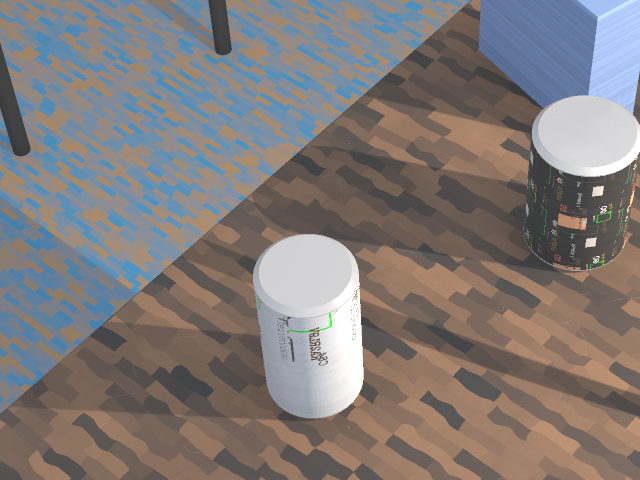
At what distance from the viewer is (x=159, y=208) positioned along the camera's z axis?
2.366m

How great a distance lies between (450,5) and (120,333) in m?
1.647

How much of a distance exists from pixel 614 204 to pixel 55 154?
1538 mm

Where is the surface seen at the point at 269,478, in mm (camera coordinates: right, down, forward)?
(-33, 155, 1005)

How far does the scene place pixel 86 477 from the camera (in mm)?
1012

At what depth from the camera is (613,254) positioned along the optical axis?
1093mm

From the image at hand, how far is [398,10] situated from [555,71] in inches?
58.60

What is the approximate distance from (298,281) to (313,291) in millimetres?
12

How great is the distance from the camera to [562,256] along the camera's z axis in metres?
1.085

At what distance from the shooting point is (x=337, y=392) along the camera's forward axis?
39.77 inches

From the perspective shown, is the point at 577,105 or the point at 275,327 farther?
the point at 577,105

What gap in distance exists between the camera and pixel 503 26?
1.191 meters

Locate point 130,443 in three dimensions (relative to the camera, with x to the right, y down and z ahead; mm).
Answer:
(-126, 136, 1027)

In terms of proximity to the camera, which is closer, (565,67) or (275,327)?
(275,327)

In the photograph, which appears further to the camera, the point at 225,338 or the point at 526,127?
the point at 526,127

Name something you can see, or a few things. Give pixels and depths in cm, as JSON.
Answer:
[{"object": "can", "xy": [581, 182], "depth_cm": 102.1}]

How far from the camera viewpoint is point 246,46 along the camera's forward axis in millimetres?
2583

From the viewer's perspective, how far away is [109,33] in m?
2.619
